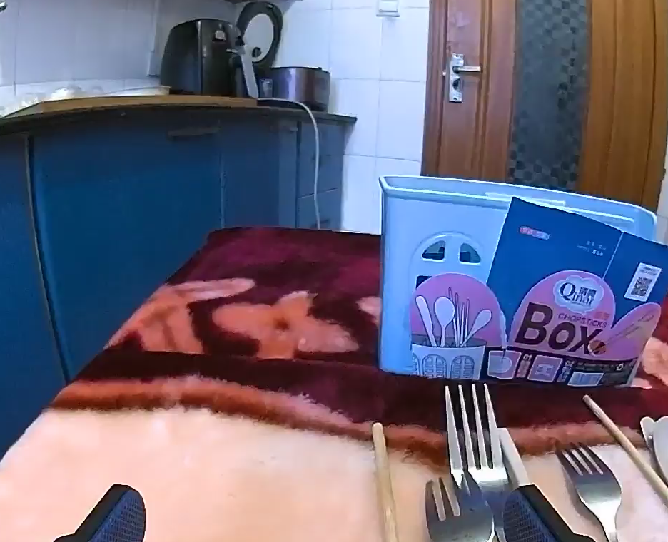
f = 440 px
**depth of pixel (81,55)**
~1008 millimeters

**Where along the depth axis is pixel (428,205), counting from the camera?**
~221 millimeters

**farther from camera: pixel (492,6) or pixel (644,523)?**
Pixel (492,6)

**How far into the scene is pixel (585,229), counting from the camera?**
~197 millimeters

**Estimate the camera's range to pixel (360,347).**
~298 millimeters

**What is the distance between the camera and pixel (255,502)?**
~152 millimeters

